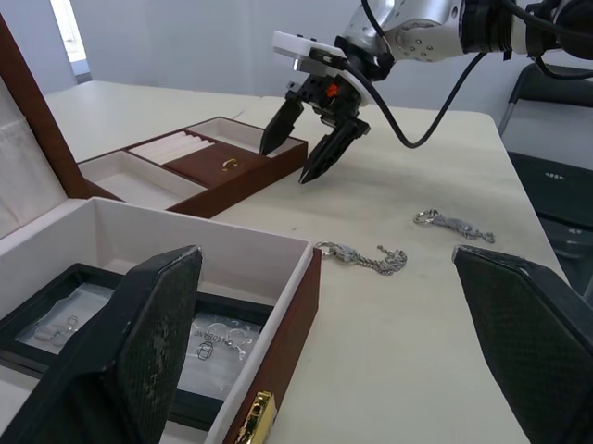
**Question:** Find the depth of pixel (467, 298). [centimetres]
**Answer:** 9.3 centimetres

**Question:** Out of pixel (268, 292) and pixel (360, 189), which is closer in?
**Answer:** pixel (268, 292)

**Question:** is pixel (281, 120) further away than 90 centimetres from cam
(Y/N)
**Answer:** N

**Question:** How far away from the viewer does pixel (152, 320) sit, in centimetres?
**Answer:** 6.7 centimetres

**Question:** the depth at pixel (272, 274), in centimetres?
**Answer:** 22.8 centimetres

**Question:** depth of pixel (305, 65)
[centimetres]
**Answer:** 32.8 centimetres

